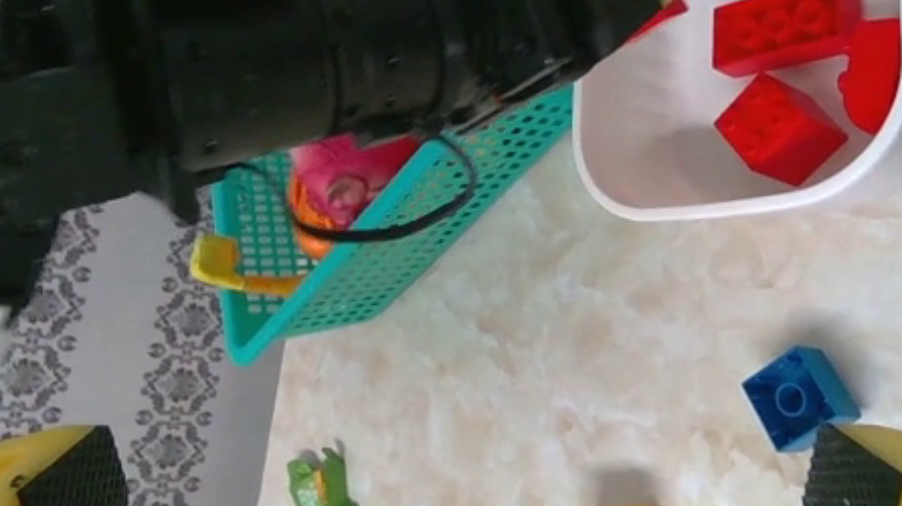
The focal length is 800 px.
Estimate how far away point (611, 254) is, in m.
0.444
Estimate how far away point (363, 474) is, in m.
0.592
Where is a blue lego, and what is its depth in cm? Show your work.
Pixel: (797, 393)
Endpoints: (761, 420), (838, 375)
Apparent size = sqrt((838 - 761)^2 + (420 - 375)^2) = 89 px
Real size ≈ 3.6 cm
Depth = focal length * real size / apparent size = 800 * 3.6 / 89 = 32.4 cm
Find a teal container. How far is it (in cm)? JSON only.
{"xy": [348, 288], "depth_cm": 52.9}
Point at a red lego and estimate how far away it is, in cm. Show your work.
Pixel: (775, 126)
Endpoints: (740, 93), (816, 168)
Apparent size = sqrt((816 - 740)^2 + (168 - 93)^2) = 107 px
Real size ≈ 4.7 cm
Depth = focal length * real size / apparent size = 800 * 4.7 / 107 = 35.1 cm
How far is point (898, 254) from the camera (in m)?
0.322
